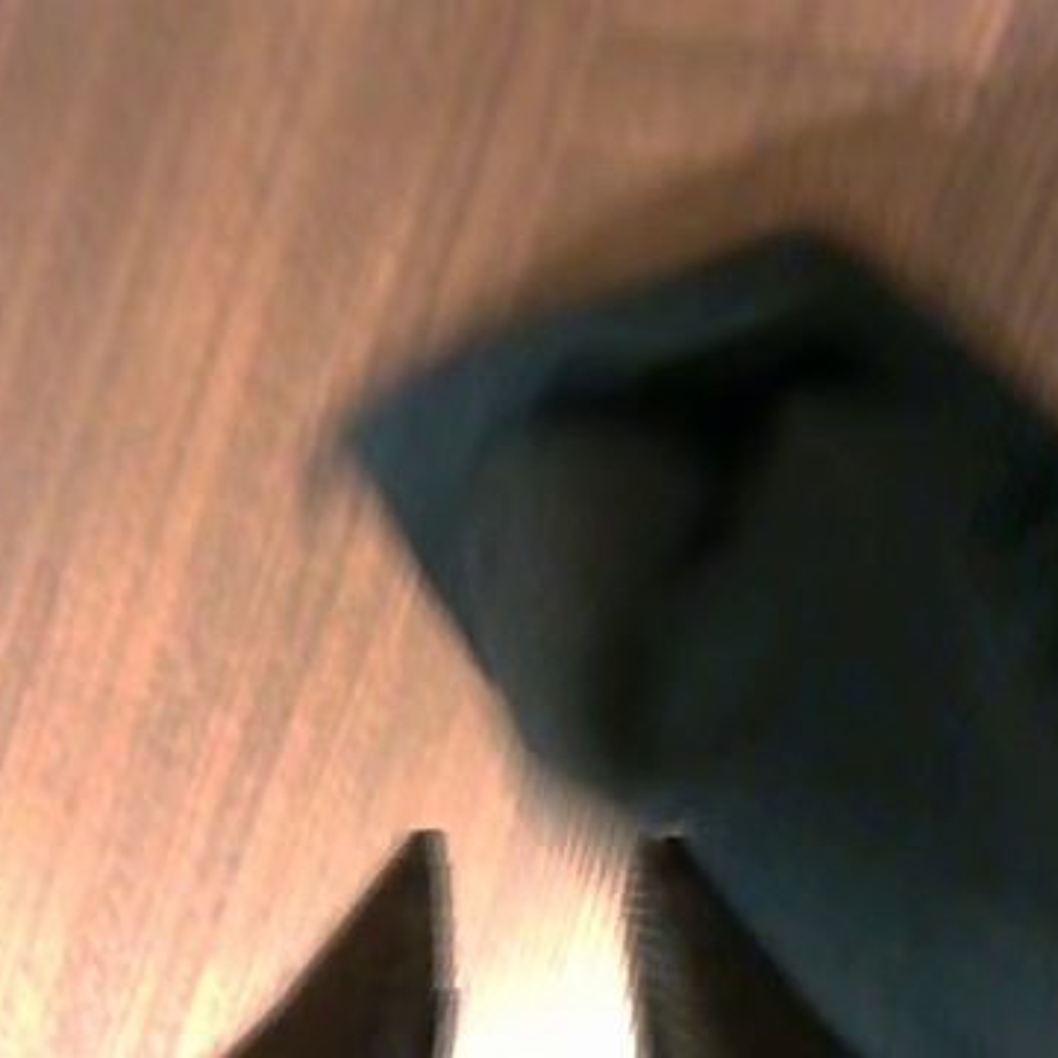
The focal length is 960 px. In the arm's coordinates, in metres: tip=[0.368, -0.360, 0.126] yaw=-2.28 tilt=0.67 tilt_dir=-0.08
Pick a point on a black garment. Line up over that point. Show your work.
Black garment: pixel (721, 686)
Going straight down, the gripper lands at: (813, 735)
Gap right in the picture ~ -0.018 m
Gap up in the picture ~ 0.011 m
Picture right, in the arm's axes = (cos(yaw), sin(yaw)) = (cos(-2.28), sin(-2.28)) = (-0.651, -0.759)
Picture up, in the arm's axes = (-sin(yaw), cos(yaw)) = (0.759, -0.651)
Move = gap right * picture right + gap up * picture up = -0.018 * (-0.651, -0.759) + 0.011 * (0.759, -0.651) = (0.020, 0.007) m
Goal = tip + move = (0.368, -0.360) + (0.020, 0.007) = (0.388, -0.353) m
Distance to move = sqrt(0.020**2 + 0.007**2) = 0.021 m
Already lined up (within 0.02 m)? 0.021 >= 0.02, so no
